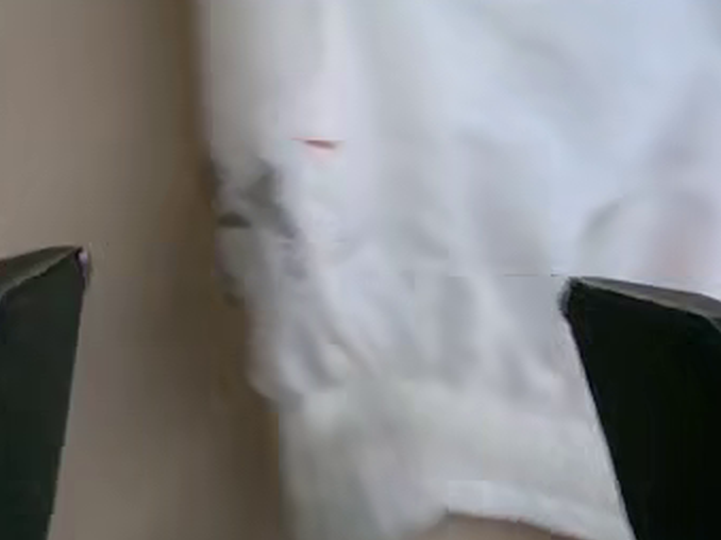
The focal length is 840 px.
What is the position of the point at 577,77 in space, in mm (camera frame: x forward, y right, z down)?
(194, 48, -43)

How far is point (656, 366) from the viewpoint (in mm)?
85

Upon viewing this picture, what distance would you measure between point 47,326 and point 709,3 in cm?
20.3

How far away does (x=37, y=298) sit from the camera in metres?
0.08

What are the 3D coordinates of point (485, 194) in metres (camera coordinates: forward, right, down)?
(0.167, 0.024, -0.015)

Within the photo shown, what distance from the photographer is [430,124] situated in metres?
0.16

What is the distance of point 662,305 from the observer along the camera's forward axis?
0.09 meters

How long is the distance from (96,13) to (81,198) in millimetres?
32

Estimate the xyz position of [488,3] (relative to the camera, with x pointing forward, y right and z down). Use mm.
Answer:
(181, 27, -57)

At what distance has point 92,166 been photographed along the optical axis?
5.19 inches

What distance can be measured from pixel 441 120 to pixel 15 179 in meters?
0.08

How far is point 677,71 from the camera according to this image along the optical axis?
217 millimetres

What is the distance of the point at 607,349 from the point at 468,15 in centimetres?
10.2

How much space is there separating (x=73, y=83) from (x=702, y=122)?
15.7 cm

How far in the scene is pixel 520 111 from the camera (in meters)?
0.18

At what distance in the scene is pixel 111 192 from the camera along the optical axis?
0.13 meters

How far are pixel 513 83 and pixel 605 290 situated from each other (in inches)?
3.67

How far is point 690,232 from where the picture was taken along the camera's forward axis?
207mm
